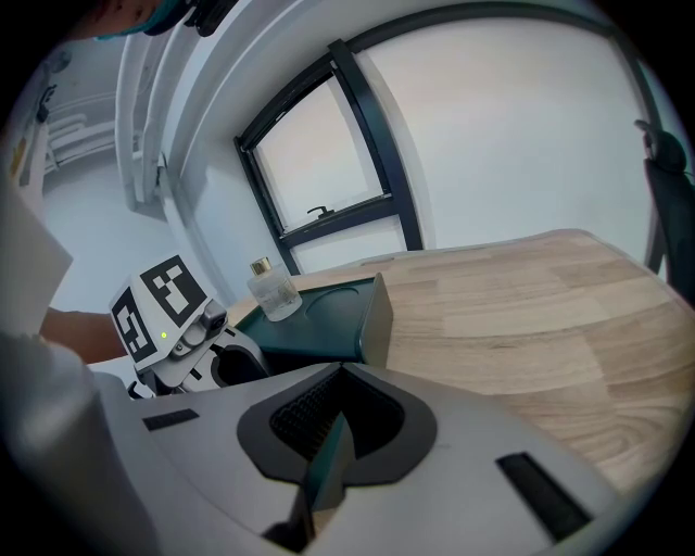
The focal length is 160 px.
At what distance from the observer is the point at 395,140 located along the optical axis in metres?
0.540

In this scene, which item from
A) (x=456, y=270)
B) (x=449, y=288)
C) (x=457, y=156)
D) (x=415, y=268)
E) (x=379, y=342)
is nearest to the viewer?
(x=379, y=342)

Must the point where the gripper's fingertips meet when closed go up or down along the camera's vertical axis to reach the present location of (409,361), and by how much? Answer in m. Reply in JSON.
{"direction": "down", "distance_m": 0.046}

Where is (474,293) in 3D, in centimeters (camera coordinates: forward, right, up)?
(23.2, 20.8, -2.5)

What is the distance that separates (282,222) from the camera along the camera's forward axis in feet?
3.460

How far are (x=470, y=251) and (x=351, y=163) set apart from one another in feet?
2.233

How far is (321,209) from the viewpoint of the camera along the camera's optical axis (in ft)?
2.908

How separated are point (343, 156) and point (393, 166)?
0.285 m

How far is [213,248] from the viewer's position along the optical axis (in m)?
1.124

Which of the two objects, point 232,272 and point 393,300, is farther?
point 232,272

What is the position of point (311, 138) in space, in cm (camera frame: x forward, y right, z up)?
(70.9, -19.6, 74.8)

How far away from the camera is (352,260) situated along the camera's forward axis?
98.0 cm

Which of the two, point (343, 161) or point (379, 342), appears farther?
point (343, 161)

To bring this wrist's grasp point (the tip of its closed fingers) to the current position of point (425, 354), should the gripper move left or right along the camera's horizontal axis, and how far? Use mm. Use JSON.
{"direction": "right", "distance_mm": 101}

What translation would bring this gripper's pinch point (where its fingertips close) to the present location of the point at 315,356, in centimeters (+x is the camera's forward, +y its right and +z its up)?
(4.1, -2.4, -2.2)

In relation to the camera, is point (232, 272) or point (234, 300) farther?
point (234, 300)

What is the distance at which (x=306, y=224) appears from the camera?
3.237 feet

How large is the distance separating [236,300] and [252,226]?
830mm

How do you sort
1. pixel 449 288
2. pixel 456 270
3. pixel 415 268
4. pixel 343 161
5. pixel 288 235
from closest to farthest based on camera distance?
pixel 449 288 < pixel 456 270 < pixel 415 268 < pixel 343 161 < pixel 288 235

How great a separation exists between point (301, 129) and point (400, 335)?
1.063 m

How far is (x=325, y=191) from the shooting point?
84.4 cm

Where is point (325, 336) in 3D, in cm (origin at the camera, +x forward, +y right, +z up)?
(16.7, -2.4, -6.1)

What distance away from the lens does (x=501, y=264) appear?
0.862 feet

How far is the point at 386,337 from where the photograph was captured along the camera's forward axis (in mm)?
198

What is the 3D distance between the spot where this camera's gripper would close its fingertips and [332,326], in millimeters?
73

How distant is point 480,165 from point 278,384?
0.888 meters

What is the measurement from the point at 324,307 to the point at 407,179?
2.127 feet
